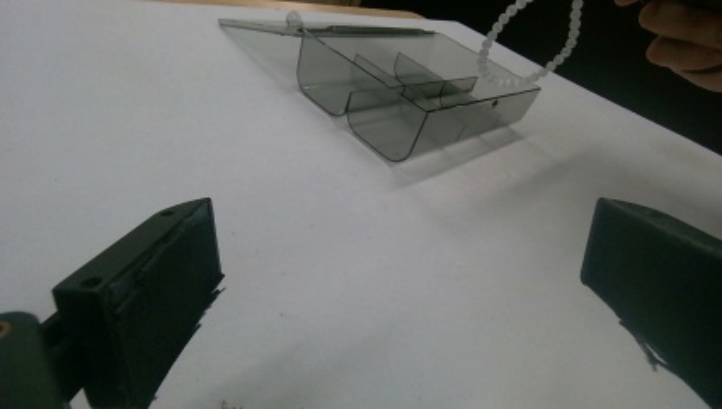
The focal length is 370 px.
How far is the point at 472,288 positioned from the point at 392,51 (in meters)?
0.25

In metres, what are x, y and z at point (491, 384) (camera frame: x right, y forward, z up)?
(0.053, 0.149, -0.073)

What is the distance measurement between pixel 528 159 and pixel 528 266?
0.470ft

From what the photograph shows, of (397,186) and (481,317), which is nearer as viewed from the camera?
(481,317)

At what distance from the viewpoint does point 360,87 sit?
24.7cm

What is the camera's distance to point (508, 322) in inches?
6.93

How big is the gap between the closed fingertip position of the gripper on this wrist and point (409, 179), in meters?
0.14

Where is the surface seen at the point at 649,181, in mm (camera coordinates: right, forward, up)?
(285, 361, 23)

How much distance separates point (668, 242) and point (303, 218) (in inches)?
5.92

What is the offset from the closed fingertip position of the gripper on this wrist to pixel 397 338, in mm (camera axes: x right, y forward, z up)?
(5, 41, -53)

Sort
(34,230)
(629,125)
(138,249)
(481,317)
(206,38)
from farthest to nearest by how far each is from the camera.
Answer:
(629,125) → (206,38) → (481,317) → (34,230) → (138,249)

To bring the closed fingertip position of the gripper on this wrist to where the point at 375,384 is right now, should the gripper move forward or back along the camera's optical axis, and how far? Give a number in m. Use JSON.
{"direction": "forward", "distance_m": 0.024}

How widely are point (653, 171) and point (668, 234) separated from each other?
1.355ft

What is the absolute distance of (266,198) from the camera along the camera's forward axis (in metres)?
0.19

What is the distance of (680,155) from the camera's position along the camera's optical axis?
0.45 m

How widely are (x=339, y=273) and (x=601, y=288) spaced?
0.11 metres

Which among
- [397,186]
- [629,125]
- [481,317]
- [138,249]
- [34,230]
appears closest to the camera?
[138,249]

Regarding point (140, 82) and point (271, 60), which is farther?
point (271, 60)

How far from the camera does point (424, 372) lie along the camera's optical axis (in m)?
0.14

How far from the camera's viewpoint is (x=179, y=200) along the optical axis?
0.572ft

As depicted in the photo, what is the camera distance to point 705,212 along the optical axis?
346 mm

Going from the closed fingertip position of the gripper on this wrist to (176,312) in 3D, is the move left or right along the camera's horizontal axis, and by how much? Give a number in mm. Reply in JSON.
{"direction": "left", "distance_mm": 46}

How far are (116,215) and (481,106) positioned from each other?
0.23 m

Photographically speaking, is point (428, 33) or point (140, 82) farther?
point (428, 33)

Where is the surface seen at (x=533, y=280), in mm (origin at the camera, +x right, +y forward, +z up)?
(96, 204, -42)

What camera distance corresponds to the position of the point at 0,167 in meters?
0.16

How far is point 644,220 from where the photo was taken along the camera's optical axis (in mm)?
67
